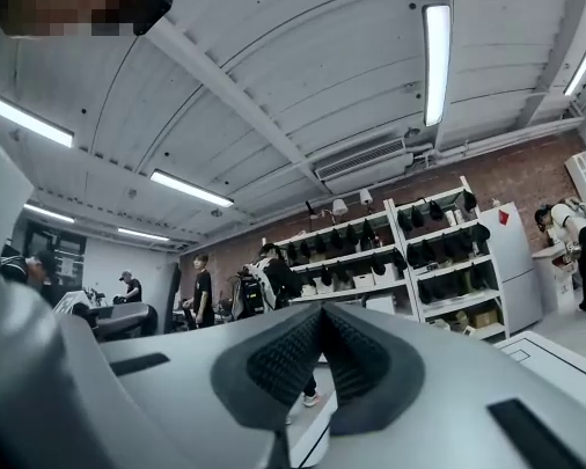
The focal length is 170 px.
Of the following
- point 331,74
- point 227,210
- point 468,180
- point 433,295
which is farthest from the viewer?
point 227,210

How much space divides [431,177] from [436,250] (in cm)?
141.5

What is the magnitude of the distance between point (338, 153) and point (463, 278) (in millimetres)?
2379

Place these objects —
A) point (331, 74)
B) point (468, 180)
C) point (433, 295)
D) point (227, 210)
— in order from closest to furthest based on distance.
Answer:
point (331, 74) < point (433, 295) < point (468, 180) < point (227, 210)

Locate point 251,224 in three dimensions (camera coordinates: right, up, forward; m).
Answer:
(-1.012, 0.249, 4.325)

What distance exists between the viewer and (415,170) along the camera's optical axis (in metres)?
2.309

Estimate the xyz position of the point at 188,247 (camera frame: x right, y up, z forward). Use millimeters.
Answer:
(-3555, -463, 5694)

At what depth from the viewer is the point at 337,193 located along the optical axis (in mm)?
3068

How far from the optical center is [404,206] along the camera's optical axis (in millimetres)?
1868

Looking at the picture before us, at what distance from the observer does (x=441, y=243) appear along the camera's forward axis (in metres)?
1.655

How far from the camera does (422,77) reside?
1.119 m

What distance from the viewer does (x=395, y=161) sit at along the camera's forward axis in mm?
2130

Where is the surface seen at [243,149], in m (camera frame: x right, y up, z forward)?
(-0.704, 1.143, 2.258)

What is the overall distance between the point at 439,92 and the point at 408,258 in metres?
1.790

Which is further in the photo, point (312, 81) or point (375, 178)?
point (375, 178)

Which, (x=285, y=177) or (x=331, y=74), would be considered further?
(x=285, y=177)

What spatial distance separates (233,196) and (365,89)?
278.1 centimetres

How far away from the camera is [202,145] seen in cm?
206.9

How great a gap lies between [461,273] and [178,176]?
4176 millimetres

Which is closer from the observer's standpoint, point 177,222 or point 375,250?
point 375,250

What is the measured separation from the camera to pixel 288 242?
274.7 cm

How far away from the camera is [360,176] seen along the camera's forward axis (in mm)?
2507

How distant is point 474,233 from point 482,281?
1.859ft
